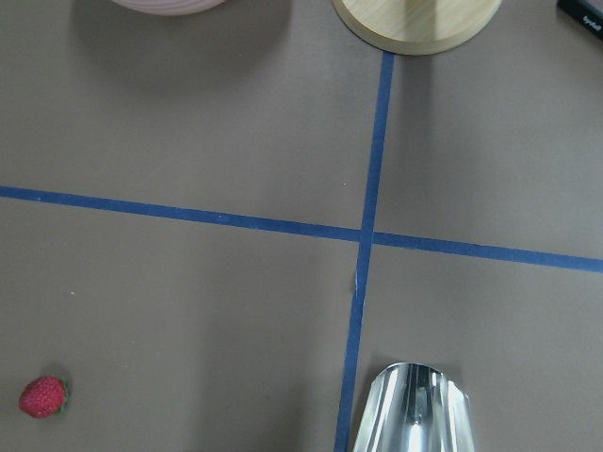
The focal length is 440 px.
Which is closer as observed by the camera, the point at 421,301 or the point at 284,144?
the point at 421,301

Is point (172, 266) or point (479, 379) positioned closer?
point (479, 379)

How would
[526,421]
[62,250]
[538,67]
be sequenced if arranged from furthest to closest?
[62,250] > [538,67] > [526,421]

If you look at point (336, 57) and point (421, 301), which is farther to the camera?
point (336, 57)

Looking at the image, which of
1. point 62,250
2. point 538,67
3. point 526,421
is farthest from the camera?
point 62,250

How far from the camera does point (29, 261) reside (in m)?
0.38

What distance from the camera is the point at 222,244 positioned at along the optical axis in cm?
36.3

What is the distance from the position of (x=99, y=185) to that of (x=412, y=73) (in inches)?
11.16

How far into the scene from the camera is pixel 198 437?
34.9cm

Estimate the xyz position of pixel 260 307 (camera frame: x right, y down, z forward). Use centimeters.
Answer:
(-3.4, 6.8, 35.5)

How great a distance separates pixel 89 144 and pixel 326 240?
225 millimetres

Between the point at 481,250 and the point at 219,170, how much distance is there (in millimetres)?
224

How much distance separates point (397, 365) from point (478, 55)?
0.26 m

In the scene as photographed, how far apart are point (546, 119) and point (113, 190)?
365 millimetres

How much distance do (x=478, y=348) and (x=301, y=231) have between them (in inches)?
6.52

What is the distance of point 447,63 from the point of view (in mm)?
360

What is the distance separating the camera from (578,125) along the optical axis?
34.6 centimetres

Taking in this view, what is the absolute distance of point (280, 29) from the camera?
0.38 m

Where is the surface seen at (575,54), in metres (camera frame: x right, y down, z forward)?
(0.221, -0.138, 0.351)

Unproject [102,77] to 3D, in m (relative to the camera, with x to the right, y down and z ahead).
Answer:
(-0.179, -0.131, 0.388)

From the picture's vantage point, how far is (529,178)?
1.132 ft

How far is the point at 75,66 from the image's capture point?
15.43 inches

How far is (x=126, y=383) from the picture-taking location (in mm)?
359
